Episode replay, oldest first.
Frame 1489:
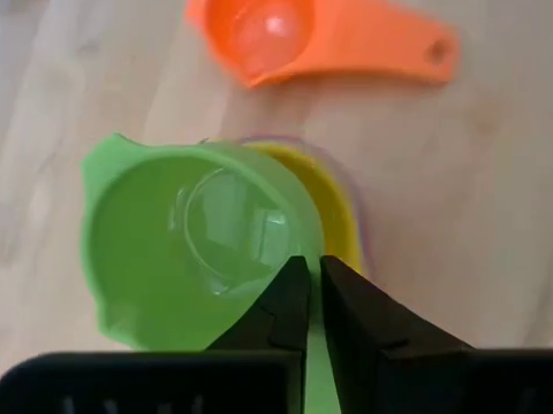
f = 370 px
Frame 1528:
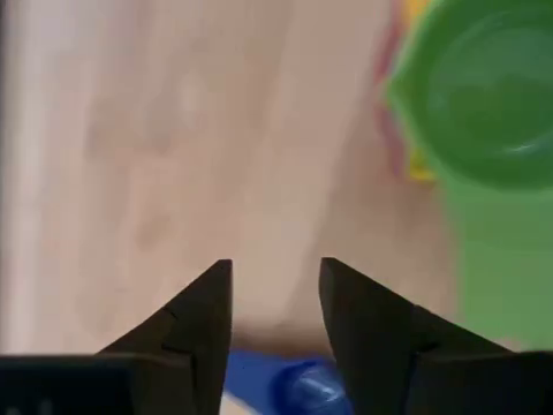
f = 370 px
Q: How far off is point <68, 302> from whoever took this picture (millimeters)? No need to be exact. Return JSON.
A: {"answer_mm": 313}
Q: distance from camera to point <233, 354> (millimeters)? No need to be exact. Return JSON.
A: {"answer_mm": 228}
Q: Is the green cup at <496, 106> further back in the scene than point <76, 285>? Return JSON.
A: {"answer": false}
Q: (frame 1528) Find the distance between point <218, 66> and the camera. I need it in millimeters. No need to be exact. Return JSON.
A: {"answer_mm": 220}
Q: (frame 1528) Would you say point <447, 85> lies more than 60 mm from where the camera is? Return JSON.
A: {"answer": true}
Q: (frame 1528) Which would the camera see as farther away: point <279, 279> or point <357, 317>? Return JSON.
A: {"answer": "point <279, 279>"}
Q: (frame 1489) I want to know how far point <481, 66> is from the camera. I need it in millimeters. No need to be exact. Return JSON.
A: {"answer_mm": 190}
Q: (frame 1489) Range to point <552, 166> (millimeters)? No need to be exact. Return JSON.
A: {"answer_mm": 182}
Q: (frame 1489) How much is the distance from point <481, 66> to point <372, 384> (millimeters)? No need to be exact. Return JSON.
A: {"answer_mm": 188}
